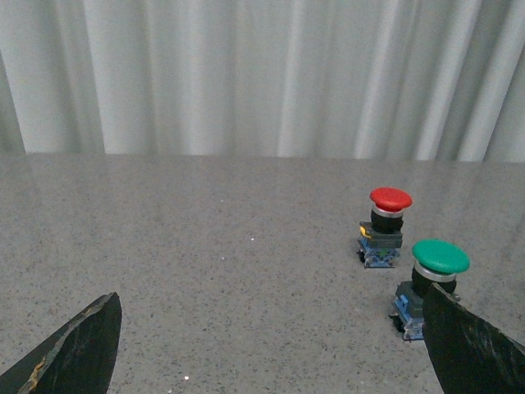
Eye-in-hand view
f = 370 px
Does the right side of the frame lie nearer to the green-capped button at (440, 256) than the left side does?
(A) yes
(B) no
A
If you stood where the camera is, facing the same way, which way, right or left, would you turn your head to look straight at the red-capped button at (390, 198)?
(A) right
(B) left
A
